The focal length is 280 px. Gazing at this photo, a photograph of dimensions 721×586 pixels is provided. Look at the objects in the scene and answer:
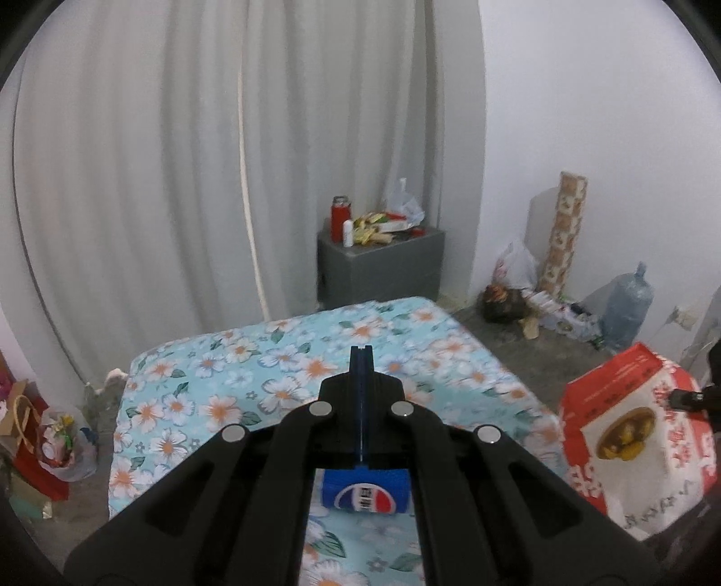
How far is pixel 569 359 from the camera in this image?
1003 mm

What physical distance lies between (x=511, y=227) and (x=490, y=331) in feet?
2.07

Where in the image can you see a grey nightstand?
(383, 271)

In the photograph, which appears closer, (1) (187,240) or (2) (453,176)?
(1) (187,240)

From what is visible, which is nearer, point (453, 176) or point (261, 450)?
point (261, 450)

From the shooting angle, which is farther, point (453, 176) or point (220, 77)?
point (453, 176)

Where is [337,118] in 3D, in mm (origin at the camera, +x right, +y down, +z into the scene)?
(-110, -751, 1067)

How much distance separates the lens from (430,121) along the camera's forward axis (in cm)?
128.2

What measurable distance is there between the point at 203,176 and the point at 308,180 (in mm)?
406

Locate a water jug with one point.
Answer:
[627,307]

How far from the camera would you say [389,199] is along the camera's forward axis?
4.392 ft

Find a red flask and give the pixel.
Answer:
(340, 217)

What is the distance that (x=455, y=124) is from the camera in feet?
3.79

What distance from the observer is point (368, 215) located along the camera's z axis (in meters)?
1.27

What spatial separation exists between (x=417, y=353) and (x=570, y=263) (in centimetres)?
135.9

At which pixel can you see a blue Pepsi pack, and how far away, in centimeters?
(365, 492), 18.8 centimeters

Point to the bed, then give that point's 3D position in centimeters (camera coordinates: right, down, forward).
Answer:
(225,383), at (-20.1, 14.1, 35.7)

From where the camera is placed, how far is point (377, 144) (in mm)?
1239

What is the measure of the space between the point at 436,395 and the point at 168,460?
14.30 inches

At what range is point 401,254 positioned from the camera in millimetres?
1155

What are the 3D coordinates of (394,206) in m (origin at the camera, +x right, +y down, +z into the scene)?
(0.163, -0.401, 1.328)

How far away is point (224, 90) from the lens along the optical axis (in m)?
0.70

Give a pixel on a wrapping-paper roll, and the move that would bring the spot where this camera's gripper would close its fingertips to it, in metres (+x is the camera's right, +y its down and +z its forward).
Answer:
(563, 235), offset (1.065, -0.313, 1.031)
